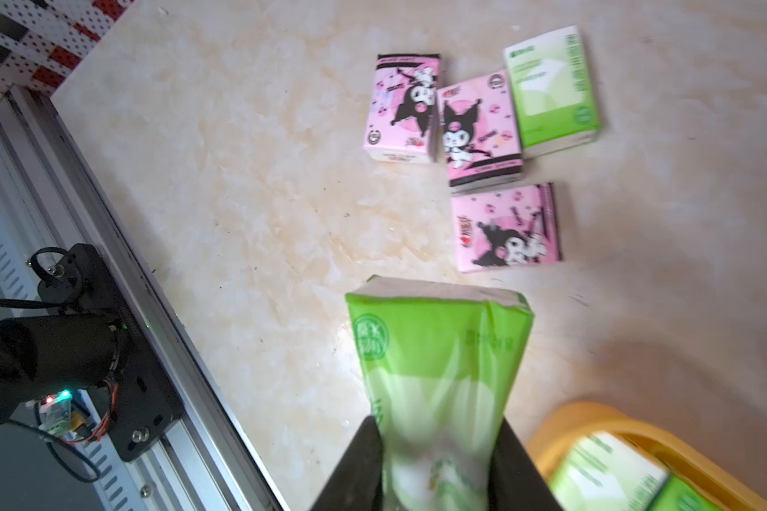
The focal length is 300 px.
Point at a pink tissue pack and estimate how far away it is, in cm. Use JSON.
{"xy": [477, 109], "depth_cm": 22.2}
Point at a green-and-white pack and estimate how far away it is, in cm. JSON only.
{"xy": [549, 74], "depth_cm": 21.4}
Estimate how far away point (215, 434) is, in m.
0.267
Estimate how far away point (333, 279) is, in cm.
25.9
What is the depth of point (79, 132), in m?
0.324
